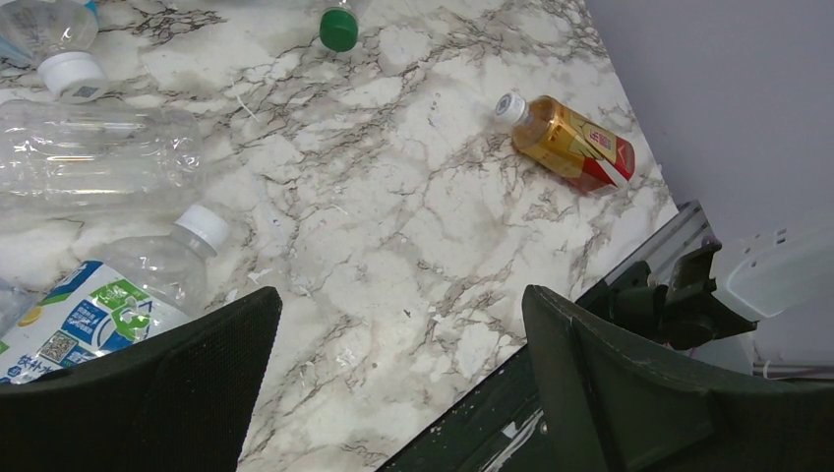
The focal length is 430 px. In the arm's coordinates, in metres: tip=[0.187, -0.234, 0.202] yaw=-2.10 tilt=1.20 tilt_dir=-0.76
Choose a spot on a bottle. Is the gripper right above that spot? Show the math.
Bottle: at (571, 147)
Where the gripper would land: (271, 327)
Error right in the picture ≈ 0.287 m
Error up in the picture ≈ 0.199 m
Picture right, in the arm's axes = (cos(yaw), sin(yaw)) = (cos(-2.10), sin(-2.10)) = (-0.505, -0.863)
Picture up, in the arm's axes = (-sin(yaw), cos(yaw)) = (0.863, -0.505)
Move = error right * picture right + error up * picture up = 0.287 * (-0.505, -0.863) + 0.199 * (0.863, -0.505) = (0.027, -0.348) m
New position = tip + move = (0.187, -0.234) + (0.027, -0.348) = (0.214, -0.582) m
Distance to move = sqrt(0.027^2 + (-0.348)^2) = 0.349 m
Lined up (within 0.02 m)? 0.349 >= 0.02, so no
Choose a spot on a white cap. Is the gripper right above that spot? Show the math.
White cap: at (74, 76)
Where the gripper would land: (271, 327)
Error right in the picture ≈ -0.133 m
Error up in the picture ≈ 0.136 m
Picture right, in the arm's axes = (cos(yaw), sin(yaw)) = (cos(-2.10), sin(-2.10)) = (-0.505, -0.863)
Picture up, in the arm's axes = (-sin(yaw), cos(yaw)) = (0.863, -0.505)
Move = error right * picture right + error up * picture up = -0.133 * (-0.505, -0.863) + 0.136 * (0.863, -0.505) = (0.185, 0.046) m
New position = tip + move = (0.187, -0.234) + (0.185, 0.046) = (0.372, -0.188) m
Distance to move = sqrt(0.185^2 + 0.046^2) = 0.191 m
Lined up (within 0.02 m)? 0.191 >= 0.02, so no
